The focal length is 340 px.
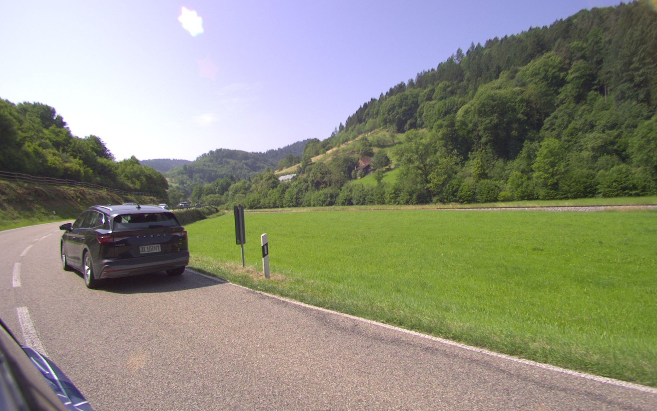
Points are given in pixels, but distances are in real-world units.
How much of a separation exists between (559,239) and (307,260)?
52.4 feet

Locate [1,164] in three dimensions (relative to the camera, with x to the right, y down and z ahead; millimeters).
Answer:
(-37184, -4493, 39386)

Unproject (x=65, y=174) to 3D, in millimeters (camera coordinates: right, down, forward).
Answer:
(-40661, -4504, 53767)

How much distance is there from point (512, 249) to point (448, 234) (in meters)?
9.23

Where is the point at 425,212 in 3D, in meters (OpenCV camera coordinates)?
(16.70, 1.25, 55.62)

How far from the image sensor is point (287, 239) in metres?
33.8

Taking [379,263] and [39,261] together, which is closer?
[39,261]

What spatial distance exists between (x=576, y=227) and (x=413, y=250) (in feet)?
51.6

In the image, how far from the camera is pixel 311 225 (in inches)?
1873

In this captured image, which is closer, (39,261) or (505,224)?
(39,261)

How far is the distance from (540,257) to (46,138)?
74.6m

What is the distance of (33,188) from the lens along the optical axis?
3736 cm

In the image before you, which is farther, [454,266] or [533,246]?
[533,246]

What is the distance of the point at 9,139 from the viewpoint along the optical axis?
41799mm

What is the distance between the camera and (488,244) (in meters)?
21.1

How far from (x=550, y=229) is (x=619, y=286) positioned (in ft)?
58.8

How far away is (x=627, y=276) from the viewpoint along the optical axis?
1272cm

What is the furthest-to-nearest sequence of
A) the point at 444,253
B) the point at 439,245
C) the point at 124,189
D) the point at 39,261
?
the point at 124,189, the point at 439,245, the point at 444,253, the point at 39,261

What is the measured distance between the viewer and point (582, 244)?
19.3 m

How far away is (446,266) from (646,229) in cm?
1794

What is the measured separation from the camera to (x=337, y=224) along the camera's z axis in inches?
1788

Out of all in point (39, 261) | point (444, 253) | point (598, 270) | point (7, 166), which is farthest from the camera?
point (7, 166)

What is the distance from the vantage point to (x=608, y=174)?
70.8 meters
